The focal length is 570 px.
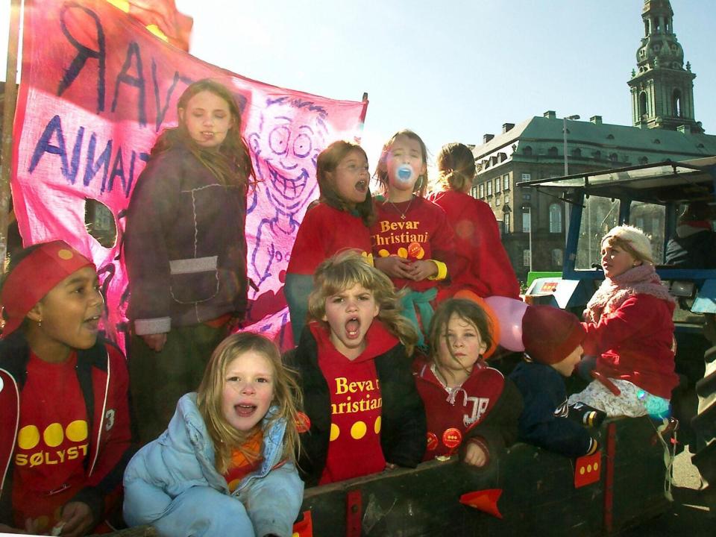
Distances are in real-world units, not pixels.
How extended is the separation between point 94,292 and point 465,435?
1487 mm

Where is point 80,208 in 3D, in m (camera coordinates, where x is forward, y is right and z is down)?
(2.44, -1.18, -0.26)

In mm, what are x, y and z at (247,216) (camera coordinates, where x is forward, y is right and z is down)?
(3186, -613, -289)

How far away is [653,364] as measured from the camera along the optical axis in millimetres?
3084

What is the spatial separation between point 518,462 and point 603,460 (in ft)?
1.92

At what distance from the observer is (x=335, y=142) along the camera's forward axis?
2688mm

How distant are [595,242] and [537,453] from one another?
2.86 meters

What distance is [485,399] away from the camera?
2316 mm

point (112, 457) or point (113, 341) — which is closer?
point (112, 457)

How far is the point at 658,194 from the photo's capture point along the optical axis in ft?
15.3

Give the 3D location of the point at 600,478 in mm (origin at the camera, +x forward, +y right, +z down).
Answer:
(2508, 1062, 921)

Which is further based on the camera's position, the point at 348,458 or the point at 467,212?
the point at 467,212

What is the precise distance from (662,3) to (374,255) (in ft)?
5.27

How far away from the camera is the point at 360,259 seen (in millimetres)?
2297

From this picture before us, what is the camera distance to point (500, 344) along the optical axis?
9.26ft

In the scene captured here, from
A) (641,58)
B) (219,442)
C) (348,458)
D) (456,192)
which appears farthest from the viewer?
(456,192)

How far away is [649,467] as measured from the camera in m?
2.74

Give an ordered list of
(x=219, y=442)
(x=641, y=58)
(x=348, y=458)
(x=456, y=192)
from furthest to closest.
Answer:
(x=456, y=192), (x=641, y=58), (x=348, y=458), (x=219, y=442)

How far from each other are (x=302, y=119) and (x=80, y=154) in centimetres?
135

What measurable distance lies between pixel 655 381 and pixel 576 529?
1.06m

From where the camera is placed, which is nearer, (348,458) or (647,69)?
(348,458)

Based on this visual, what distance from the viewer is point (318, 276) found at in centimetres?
230

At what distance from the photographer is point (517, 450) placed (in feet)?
7.11
